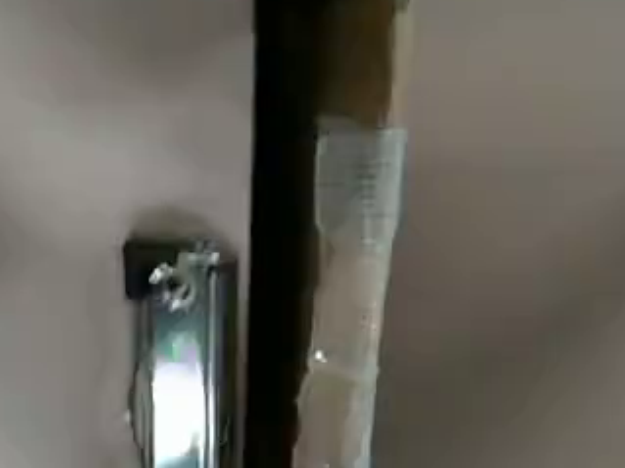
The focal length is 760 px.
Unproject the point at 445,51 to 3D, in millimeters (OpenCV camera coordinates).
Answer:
(57, -80, 359)

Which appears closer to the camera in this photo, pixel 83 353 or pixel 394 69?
pixel 394 69

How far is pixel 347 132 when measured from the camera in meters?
0.110

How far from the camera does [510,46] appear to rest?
1.205 ft

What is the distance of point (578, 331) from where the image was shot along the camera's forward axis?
420 millimetres

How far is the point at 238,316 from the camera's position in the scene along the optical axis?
0.127 meters

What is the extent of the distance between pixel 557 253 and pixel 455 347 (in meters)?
0.068

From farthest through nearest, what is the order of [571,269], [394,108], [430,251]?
1. [571,269]
2. [430,251]
3. [394,108]

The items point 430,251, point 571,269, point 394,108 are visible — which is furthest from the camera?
point 571,269

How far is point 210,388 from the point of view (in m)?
0.126

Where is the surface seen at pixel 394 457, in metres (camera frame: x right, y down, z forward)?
(0.044, 0.120, 0.410)

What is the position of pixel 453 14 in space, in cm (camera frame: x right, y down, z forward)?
(6.0, -9.5, 35.6)

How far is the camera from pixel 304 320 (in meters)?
0.133

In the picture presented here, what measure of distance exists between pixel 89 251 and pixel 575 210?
1.040ft

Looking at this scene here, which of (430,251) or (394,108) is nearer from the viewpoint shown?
(394,108)

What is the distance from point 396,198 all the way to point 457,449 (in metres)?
0.336

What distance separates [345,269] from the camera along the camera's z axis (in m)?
0.110

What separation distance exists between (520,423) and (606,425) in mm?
53

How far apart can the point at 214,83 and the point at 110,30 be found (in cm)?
1.9

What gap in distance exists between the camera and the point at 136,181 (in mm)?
128

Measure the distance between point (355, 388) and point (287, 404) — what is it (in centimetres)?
4.2

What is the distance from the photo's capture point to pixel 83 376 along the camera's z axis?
13.3 centimetres
